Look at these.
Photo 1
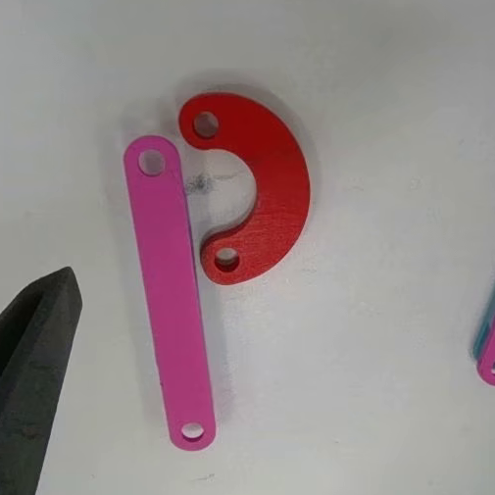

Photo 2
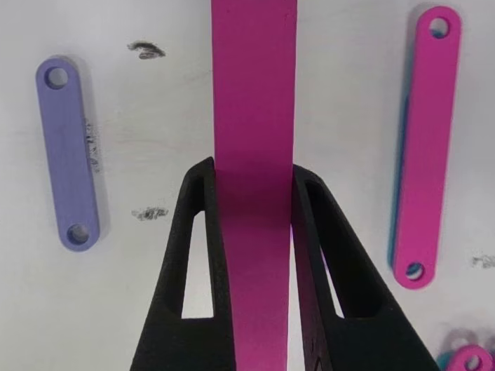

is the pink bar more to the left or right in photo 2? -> right
